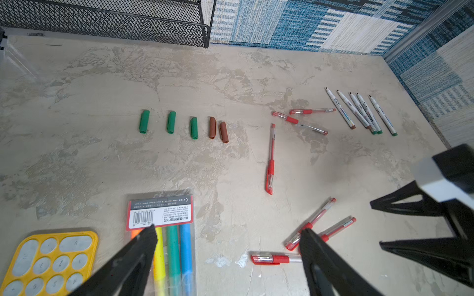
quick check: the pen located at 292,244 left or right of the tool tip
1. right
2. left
1.
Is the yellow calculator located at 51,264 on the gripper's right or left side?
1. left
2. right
1.
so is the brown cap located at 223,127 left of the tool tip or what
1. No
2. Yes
2.
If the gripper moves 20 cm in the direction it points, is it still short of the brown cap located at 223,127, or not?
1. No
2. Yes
2.
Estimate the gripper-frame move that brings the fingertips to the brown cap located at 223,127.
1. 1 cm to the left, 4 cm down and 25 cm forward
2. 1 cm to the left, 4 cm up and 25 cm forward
1.
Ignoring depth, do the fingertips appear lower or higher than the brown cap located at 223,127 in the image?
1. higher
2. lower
2.
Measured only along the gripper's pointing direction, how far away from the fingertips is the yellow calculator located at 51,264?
6 cm
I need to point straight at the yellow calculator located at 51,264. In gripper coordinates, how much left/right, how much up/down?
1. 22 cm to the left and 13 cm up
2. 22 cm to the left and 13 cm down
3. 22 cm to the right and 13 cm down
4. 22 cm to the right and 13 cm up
2.
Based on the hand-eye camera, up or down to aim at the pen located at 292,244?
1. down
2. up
1.
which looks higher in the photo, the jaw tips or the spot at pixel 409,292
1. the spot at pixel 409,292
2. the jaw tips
2.
